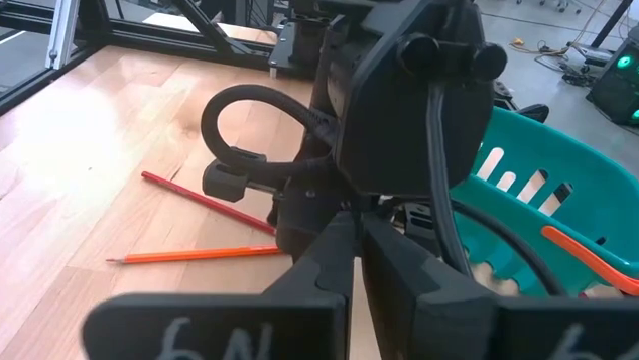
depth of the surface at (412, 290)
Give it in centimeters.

Roughly 6.1 cm

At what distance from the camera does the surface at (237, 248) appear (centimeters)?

Roughly 30.1 cm

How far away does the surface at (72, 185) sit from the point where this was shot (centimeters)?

Roughly 33.4 cm

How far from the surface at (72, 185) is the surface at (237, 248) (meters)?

Roughly 0.191 m

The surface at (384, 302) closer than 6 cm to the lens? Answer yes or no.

No

